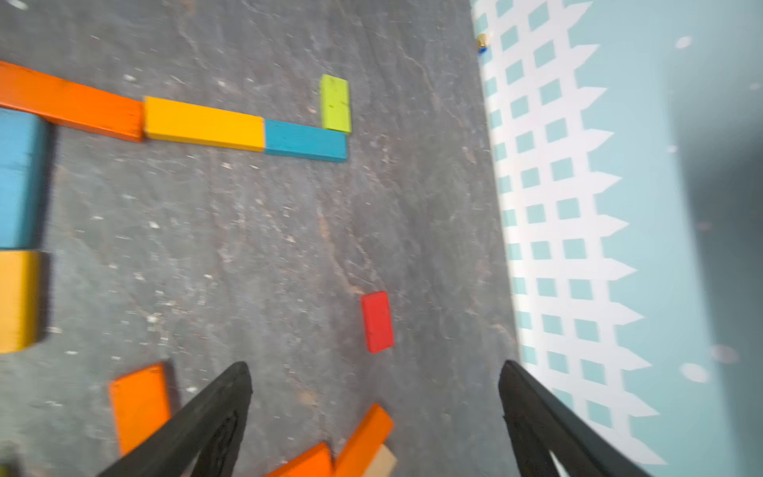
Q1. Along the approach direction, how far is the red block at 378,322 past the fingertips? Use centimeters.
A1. 17.4

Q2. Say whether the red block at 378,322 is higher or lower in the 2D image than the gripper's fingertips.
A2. higher

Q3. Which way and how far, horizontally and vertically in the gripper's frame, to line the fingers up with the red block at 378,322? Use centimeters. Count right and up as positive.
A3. [0.2, -14.3]

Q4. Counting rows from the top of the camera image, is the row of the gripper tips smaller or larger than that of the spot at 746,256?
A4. larger

